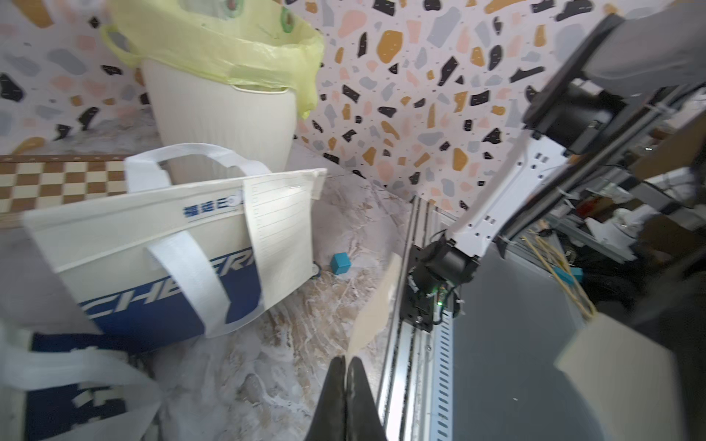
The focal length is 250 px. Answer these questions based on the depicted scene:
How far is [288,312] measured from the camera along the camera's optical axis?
1.373 feet

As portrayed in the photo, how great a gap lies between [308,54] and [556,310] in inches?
32.36

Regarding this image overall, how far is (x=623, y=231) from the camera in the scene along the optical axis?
3.102 ft

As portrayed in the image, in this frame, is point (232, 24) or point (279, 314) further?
point (232, 24)

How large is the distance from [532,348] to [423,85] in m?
0.625

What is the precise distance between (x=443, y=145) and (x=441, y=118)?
65mm

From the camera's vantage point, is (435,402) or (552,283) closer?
(435,402)

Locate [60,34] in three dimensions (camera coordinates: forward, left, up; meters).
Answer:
(0.442, 0.512, 0.326)

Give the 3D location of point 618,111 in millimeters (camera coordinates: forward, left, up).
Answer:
(293, -319, 131)

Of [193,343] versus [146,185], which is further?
[193,343]

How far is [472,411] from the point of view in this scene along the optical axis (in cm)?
42.3

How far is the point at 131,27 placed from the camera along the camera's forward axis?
0.944 feet

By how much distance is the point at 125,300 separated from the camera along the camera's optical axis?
199 millimetres

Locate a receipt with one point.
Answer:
[376, 301]

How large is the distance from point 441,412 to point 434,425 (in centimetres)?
2.5

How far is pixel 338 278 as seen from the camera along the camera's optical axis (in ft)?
1.627

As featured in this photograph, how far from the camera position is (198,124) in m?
0.358

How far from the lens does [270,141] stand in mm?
424
